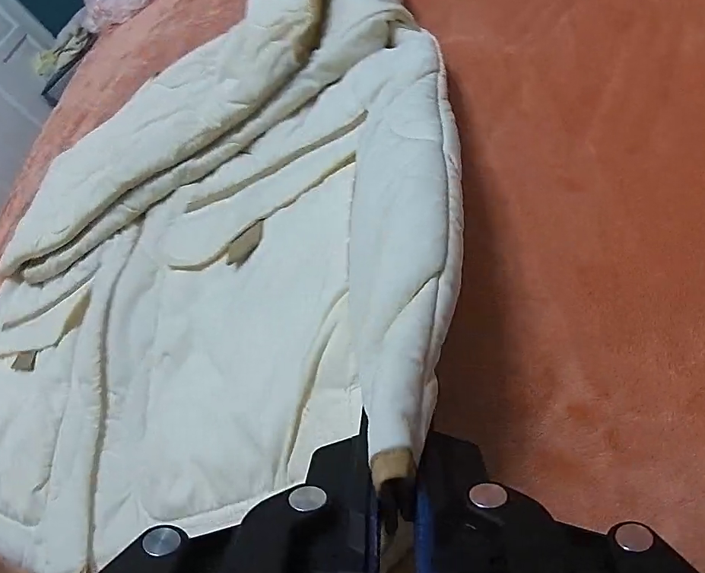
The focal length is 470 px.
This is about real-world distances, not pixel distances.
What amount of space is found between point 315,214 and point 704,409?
0.186 m

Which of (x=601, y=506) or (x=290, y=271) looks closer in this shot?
(x=601, y=506)

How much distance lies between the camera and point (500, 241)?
0.193 m

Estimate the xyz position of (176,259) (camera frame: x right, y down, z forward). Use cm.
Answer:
(-11.0, -1.6, 27.9)

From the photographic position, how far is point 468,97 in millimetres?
256

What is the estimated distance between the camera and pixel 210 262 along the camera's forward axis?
0.258 metres

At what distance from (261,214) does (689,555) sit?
246mm

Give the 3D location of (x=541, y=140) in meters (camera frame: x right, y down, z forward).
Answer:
(0.090, -0.071, 0.207)

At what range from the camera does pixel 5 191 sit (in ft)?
4.492

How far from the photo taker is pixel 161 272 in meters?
0.284

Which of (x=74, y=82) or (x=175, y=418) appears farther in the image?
(x=74, y=82)

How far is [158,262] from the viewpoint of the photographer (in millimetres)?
291

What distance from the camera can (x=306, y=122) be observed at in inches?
10.74

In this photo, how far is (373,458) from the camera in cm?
9.4

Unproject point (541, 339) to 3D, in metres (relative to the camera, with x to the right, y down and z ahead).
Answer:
(0.068, 0.019, 0.161)

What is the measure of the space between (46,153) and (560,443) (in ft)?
3.257

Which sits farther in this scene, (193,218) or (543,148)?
(193,218)

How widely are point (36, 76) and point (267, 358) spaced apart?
221.9cm

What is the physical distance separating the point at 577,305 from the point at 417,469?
100 millimetres

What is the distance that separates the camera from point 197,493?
18.0cm

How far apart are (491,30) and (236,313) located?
25.1cm

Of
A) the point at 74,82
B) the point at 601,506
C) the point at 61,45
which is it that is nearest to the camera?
the point at 601,506

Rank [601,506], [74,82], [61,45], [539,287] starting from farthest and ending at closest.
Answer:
1. [61,45]
2. [74,82]
3. [539,287]
4. [601,506]
